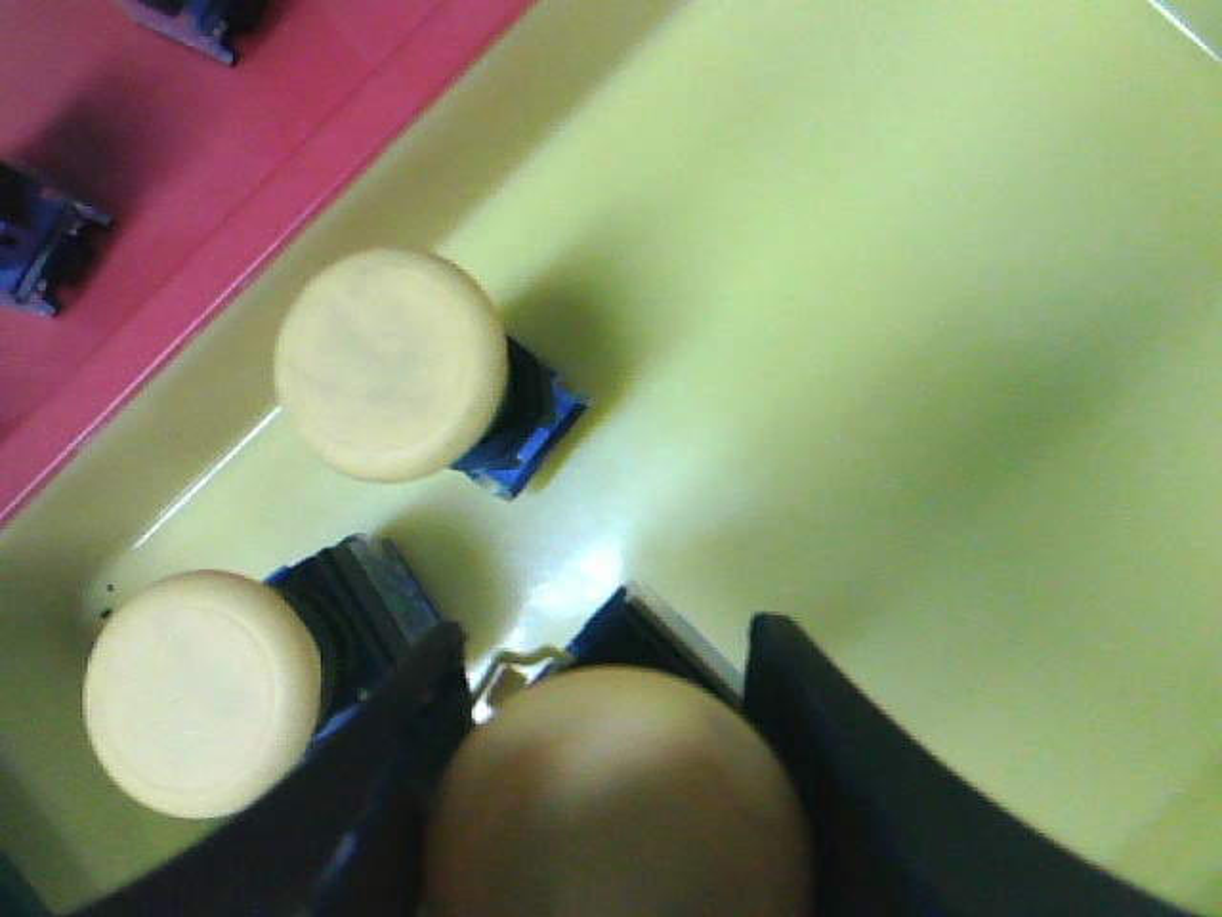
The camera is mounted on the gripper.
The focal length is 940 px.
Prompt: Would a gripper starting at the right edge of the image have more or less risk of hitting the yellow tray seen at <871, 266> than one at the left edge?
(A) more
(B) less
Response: (A)

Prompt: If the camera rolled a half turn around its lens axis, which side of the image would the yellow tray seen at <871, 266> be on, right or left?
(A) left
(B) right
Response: (A)

